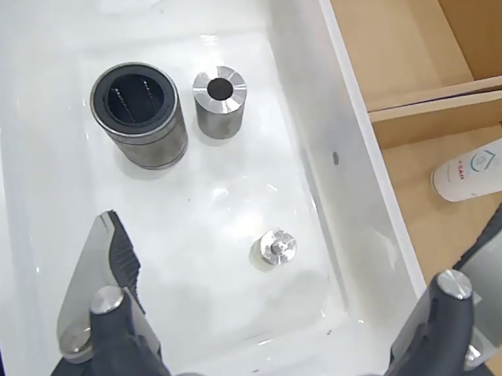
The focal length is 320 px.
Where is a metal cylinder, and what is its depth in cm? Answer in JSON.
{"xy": [134, 101], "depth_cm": 21.7}
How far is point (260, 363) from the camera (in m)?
0.236
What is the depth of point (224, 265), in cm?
24.7
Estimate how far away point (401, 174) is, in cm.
29.2
